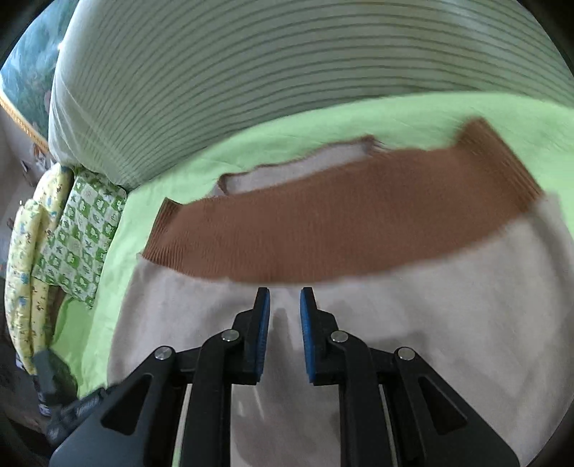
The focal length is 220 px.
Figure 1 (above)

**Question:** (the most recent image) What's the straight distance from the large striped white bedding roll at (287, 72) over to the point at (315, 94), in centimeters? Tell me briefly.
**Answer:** Just about 3.5 cm.

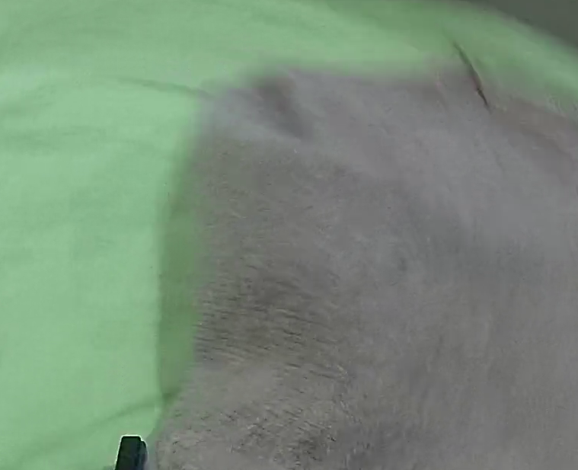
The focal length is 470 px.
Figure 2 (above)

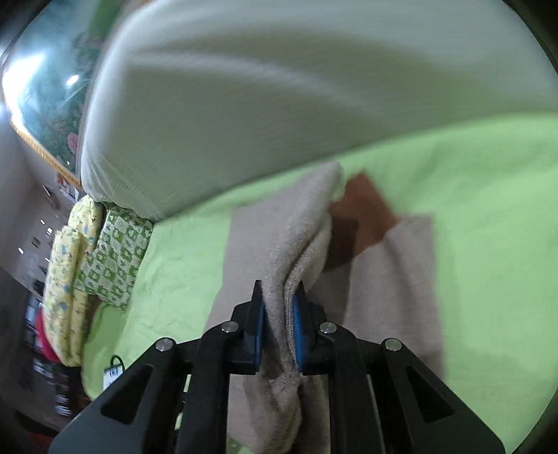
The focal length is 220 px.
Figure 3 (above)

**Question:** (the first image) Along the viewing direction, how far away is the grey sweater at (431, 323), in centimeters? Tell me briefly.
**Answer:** Roughly 10.3 cm.

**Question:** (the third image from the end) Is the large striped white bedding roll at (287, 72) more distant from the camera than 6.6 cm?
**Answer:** Yes

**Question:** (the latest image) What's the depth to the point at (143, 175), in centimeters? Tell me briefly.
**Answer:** I'd estimate 40.1 cm.

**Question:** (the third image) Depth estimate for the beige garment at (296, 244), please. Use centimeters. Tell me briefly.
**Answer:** The depth is 12.5 cm.

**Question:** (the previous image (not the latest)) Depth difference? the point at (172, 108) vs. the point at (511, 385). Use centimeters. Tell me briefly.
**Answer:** Approximately 6.0 cm.

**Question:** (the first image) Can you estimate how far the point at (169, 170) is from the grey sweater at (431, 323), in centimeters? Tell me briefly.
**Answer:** Just about 37.9 cm.

